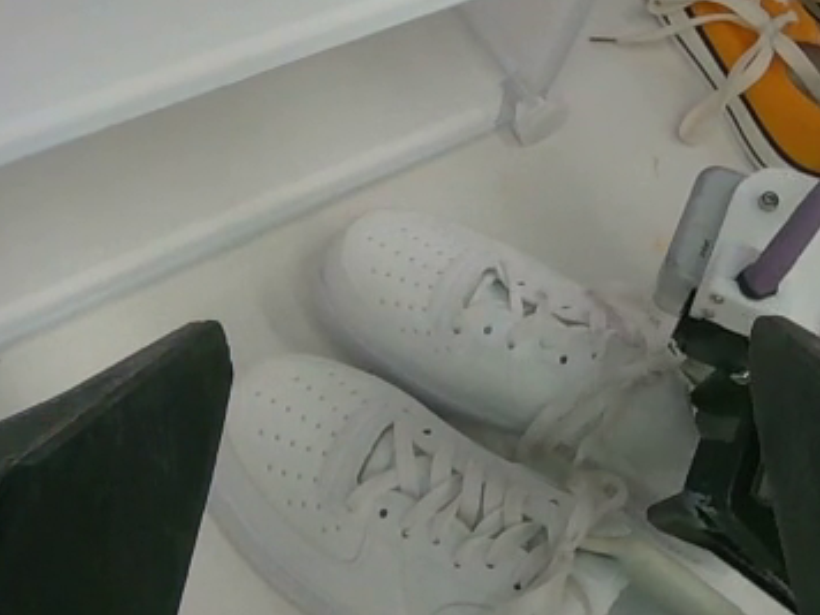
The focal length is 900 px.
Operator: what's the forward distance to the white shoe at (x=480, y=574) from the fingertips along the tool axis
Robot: 0.039 metres.
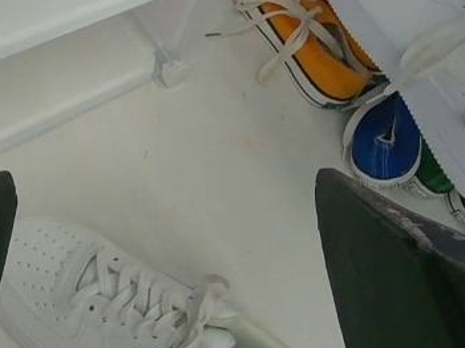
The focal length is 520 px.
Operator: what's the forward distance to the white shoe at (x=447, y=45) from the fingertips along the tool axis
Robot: 0.223 metres.
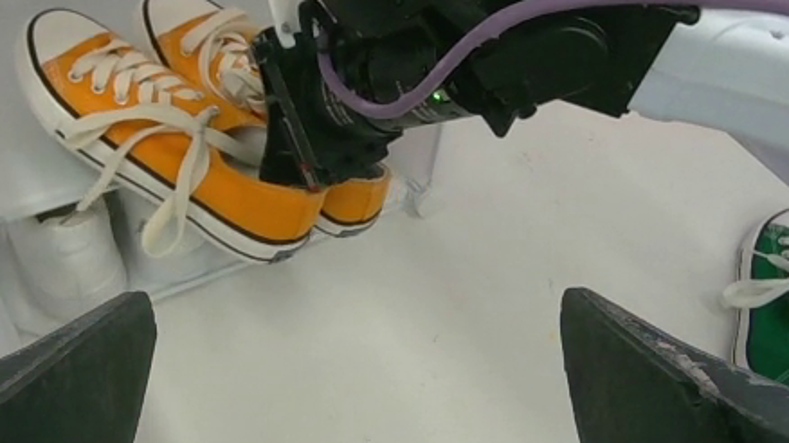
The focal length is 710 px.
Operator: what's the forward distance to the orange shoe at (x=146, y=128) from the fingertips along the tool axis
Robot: 0.255 metres.
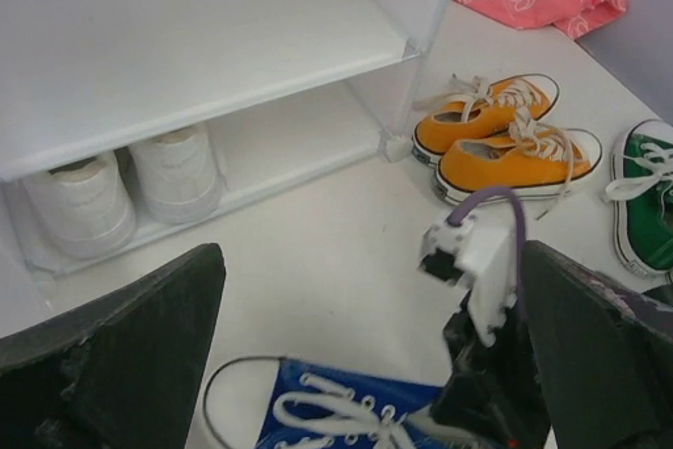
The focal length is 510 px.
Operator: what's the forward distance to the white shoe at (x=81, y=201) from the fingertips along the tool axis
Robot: 0.174 metres.
